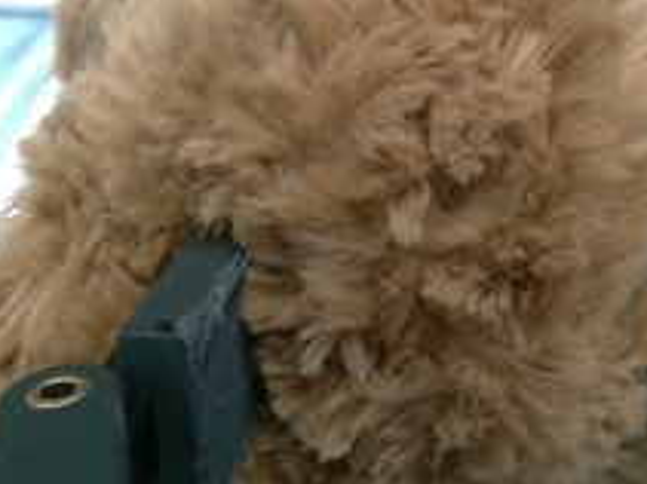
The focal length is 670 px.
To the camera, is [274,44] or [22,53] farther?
[22,53]

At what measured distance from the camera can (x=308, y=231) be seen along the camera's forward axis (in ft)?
0.27

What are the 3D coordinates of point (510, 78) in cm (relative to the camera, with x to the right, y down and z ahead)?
(2.3, -2.0, 7.8)

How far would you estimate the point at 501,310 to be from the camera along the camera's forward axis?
0.258 ft

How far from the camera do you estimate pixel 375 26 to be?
80 mm

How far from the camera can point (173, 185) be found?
9.2 centimetres

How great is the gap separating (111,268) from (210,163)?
0.85 inches

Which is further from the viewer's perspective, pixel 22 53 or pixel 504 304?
pixel 22 53

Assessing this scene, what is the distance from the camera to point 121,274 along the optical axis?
95 mm

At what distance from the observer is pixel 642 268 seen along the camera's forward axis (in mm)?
80

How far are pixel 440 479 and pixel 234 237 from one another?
0.04m

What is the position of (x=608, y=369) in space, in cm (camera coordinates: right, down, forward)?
(3.6, 1.6, 8.1)

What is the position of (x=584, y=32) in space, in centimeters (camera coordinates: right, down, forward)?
(3.2, -2.6, 7.9)

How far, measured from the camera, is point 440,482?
8.4 centimetres

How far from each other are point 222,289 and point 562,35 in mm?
51

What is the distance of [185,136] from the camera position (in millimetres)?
91

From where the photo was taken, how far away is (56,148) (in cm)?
9.9

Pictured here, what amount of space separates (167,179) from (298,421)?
37mm
